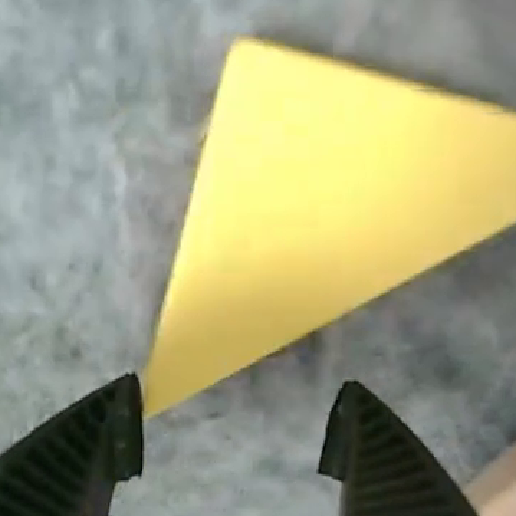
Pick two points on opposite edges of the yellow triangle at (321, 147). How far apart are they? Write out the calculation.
Real span ≈ 4.7 cm
Opposite edges: (265, 43), (395, 286)
Span in the image = √((395 − 265)² + (286 − 43)²) = 276 px
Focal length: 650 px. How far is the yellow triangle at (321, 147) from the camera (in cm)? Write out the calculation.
Distance from the camera = focal length × real span ÷ span in the image = 650 × 4.7 ÷ 276 = 11.1 cm
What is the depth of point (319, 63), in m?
0.102
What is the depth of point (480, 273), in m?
0.125
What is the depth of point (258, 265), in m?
0.115
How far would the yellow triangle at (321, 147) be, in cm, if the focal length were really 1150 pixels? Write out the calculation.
Distance from the camera = focal length × real span ÷ span in the image = 1150 × 4.7 ÷ 276 = 19.6 cm
